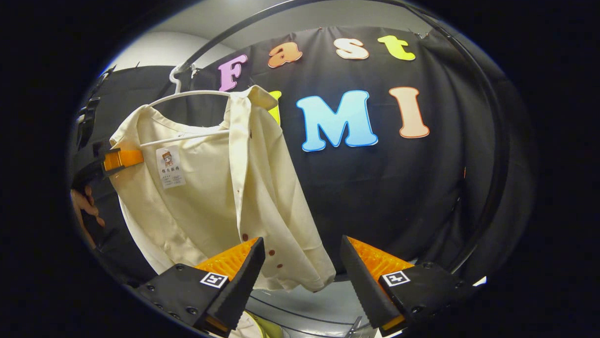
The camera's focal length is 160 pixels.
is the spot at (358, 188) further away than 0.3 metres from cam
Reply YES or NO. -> YES
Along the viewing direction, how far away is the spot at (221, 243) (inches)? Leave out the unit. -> 12.8
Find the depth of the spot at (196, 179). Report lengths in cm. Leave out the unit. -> 26.0
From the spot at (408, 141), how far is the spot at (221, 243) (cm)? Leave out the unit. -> 94.6
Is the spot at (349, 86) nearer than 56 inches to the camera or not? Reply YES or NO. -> YES
